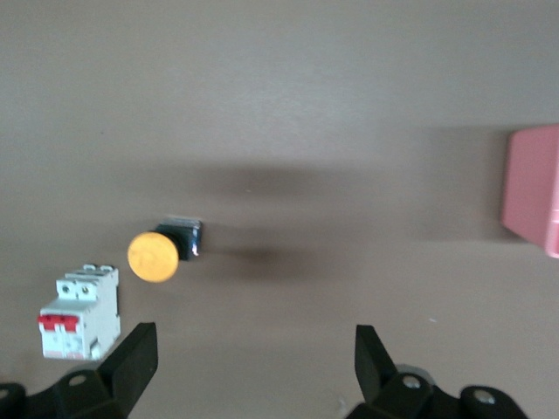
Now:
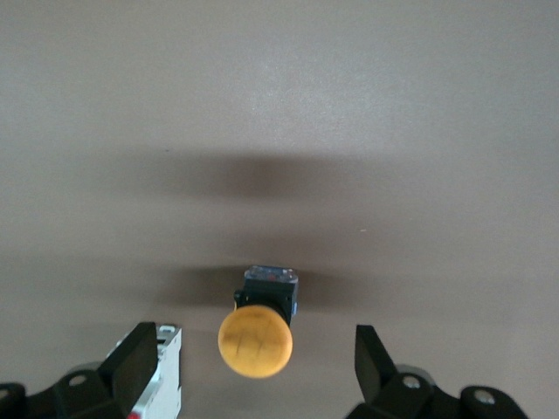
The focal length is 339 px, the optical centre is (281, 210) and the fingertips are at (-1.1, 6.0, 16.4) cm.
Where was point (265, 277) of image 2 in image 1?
[175, 224]
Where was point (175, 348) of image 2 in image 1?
[112, 282]
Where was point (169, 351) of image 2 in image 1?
[106, 282]
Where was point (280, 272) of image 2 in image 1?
[188, 222]
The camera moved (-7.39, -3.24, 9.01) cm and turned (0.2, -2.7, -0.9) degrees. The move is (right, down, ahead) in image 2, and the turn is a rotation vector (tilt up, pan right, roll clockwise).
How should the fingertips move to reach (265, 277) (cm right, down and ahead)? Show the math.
Match in image 1: (175, 224)
Lens distortion: small
With the camera's turn undone = (175, 224) rotated by (-0.2, 2.7, 0.9) degrees = (192, 223)
Parallax in x = 192 - 265 = -73 px
Pixels from centre = 192 - 281 = -89 px
Depth = (focal length · move right - pixels from centre · move ahead) / parallax = (339 · (-7.39) - (-89) · 9.01) / (-73) = (-2505.21 - (-801.89)) / (-73) = -1703.32 / (-73) = 23.3 cm
Right of the camera = (x - centre x) · depth / focal length = (265 - 281) · 23.3 / 339 = -1.1 cm
Down from the camera = (y - centre y) · depth / focal length = (277 - 210) · 23.3 / 339 = 4.6 cm
Offset = (right, down, depth) - fingertips = (-1.1, 4.6, 23.3) - (-1.1, 6.0, 16.4) = (0.0, -1.4, 6.9) cm
Between the fingers? no
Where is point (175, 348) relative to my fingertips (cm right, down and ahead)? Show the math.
Match in image 1: (112, 282)
Lens distortion: small
With the camera's turn undone = (112, 282) rotated by (-0.2, 2.7, 0.9) degrees = (130, 279)
Parallax in y = 279 - 348 = -69 px
Pixels from centre = 279 - 210 = 69 px
Depth = (focal length · move down - pixels from centre · move ahead) / parallax = (339 · (-3.24) - 69 · 9.01) / (-69) = (-1098.36 - 621.69) / (-69) = -1720.05 / (-69) = 24.9 cm
Right of the camera = (x - centre x) · depth / focal length = (175 - 281) · 24.9 / 339 = -7.8 cm
Down from the camera = (y - centre y) · depth / focal length = (348 - 210) · 24.9 / 339 = 10.1 cm
Offset = (right, down, depth) - fingertips = (-7.8, 10.1, 24.9) - (-1.1, 6.0, 16.4) = (-6.7, 4.1, 8.5) cm
Between the fingers? no
